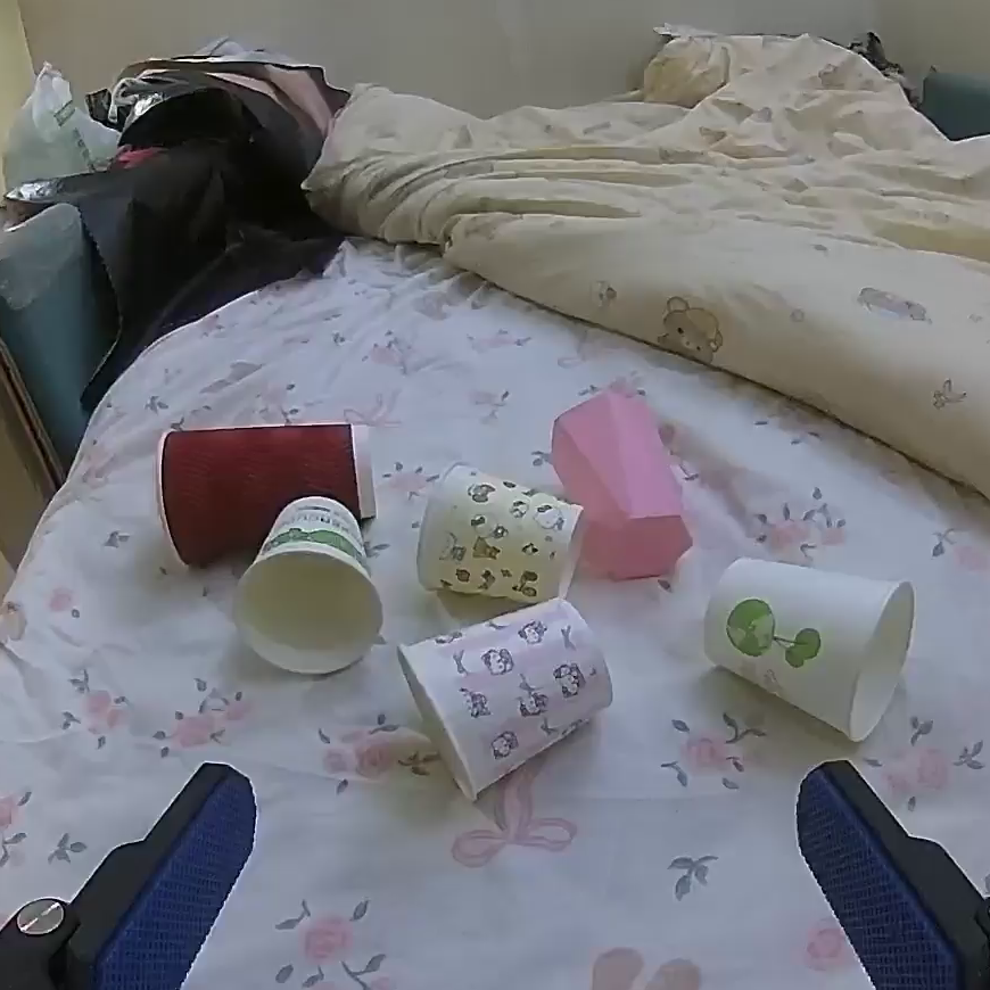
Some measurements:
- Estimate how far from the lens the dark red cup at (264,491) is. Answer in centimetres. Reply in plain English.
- Along the camera's viewing axis, the dark red cup at (264,491) is 38.1 cm out.
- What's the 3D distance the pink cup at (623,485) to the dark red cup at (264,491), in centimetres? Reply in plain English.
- Measured in 3D, the distance from the pink cup at (623,485) to the dark red cup at (264,491) is 20.1 cm.
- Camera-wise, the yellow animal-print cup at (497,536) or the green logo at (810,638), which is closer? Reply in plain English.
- Of the two, the yellow animal-print cup at (497,536) and the green logo at (810,638), the one nearest the camera is the green logo.
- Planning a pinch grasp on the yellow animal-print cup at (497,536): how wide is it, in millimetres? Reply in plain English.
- The yellow animal-print cup at (497,536) has a width of 78 mm.
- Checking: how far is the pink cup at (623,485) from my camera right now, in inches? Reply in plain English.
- Looking through the camera, the pink cup at (623,485) is about 14.1 in away.
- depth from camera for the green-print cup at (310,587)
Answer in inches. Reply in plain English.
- Relative to the camera, the green-print cup at (310,587) sits at a depth of 12.5 in.
